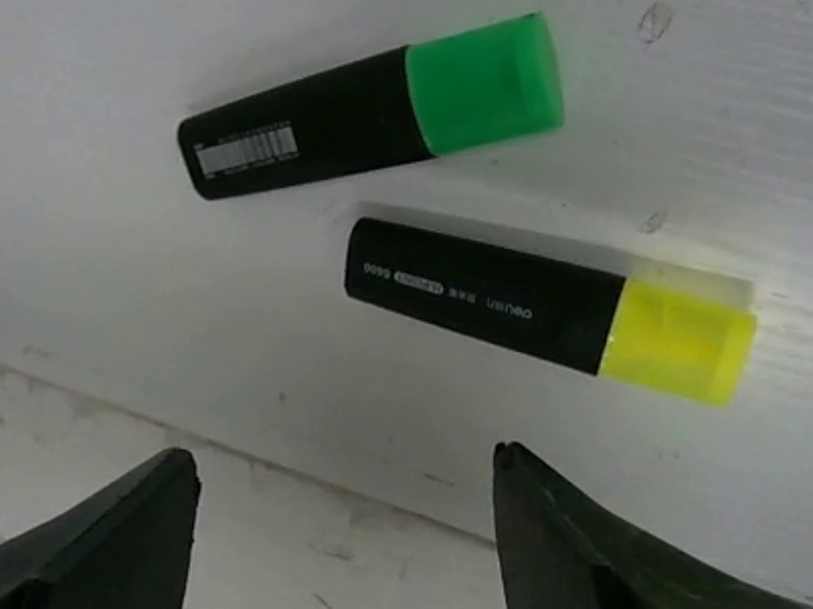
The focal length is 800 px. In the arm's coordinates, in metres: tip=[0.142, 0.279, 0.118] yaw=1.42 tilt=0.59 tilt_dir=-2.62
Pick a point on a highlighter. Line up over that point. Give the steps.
Highlighter: pixel (599, 322)
Where the gripper would land: (459, 323)
Error right in the image ≈ 0.036 m
Error up in the image ≈ 0.005 m
Image right, in the arm's axes = (cos(yaw), sin(yaw)) = (cos(1.42), sin(1.42)) = (0.150, 0.989)
Image up, in the arm's axes = (-sin(yaw), cos(yaw)) = (-0.989, 0.150)
Move = error right × image right + error up × image up = 0.036 × (0.150, 0.989) + 0.005 × (-0.989, 0.150) = (0.000, 0.036) m
New position = tip + move = (0.142, 0.279) + (0.000, 0.036) = (0.142, 0.315) m
Length of the move = √(0.000² + 0.036²) = 0.036 m
Lined up already (within 0.02 m)? 0.036 ≥ 0.02, so no
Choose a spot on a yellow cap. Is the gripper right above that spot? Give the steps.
Yellow cap: pixel (676, 342)
Where the gripper would land: (459, 323)
Error right in the image ≈ 0.054 m
Error up in the image ≈ 0.002 m
Image right, in the arm's axes = (cos(yaw), sin(yaw)) = (cos(1.42), sin(1.42)) = (0.150, 0.989)
Image up, in the arm's axes = (-sin(yaw), cos(yaw)) = (-0.989, 0.150)
Move = error right × image right + error up × image up = 0.054 × (0.150, 0.989) + 0.002 × (-0.989, 0.150) = (0.006, 0.054) m
New position = tip + move = (0.142, 0.279) + (0.006, 0.054) = (0.148, 0.333) m
Length of the move = √(0.006² + 0.054²) = 0.054 m
Lined up (within 0.02 m)? 0.054 ≥ 0.02, so no
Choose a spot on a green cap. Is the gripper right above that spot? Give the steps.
Green cap: pixel (482, 88)
Where the gripper would land: (459, 323)
Error right in the image ≈ 0.005 m
Error up in the image ≈ 0.060 m
Image right, in the arm's axes = (cos(yaw), sin(yaw)) = (cos(1.42), sin(1.42)) = (0.150, 0.989)
Image up, in the arm's axes = (-sin(yaw), cos(yaw)) = (-0.989, 0.150)
Move = error right × image right + error up × image up = 0.005 × (0.150, 0.989) + 0.060 × (-0.989, 0.150) = (-0.059, 0.014) m
New position = tip + move = (0.142, 0.279) + (-0.059, 0.014) = (0.083, 0.293) m
Length of the move = √((-0.059)² + 0.014²) = 0.061 m
Lined up (within 0.02 m)? 0.061 ≥ 0.02, so no
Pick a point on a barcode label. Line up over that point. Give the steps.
Barcode label: pixel (272, 144)
Where the gripper would land: (459, 323)
Error right in the image ≈ -0.050 m
Error up in the image ≈ 0.044 m
Image right, in the arm's axes = (cos(yaw), sin(yaw)) = (cos(1.42), sin(1.42)) = (0.150, 0.989)
Image up, in the arm's axes = (-sin(yaw), cos(yaw)) = (-0.989, 0.150)
Move = error right × image right + error up × image up = -0.050 × (0.150, 0.989) + 0.044 × (-0.989, 0.150) = (-0.051, -0.043) m
New position = tip + move = (0.142, 0.279) + (-0.051, -0.043) = (0.091, 0.236) m
Length of the move = √((-0.051)² + (-0.043)²) = 0.067 m
Lined up already (within 0.02 m)? 0.067 ≥ 0.02, so no
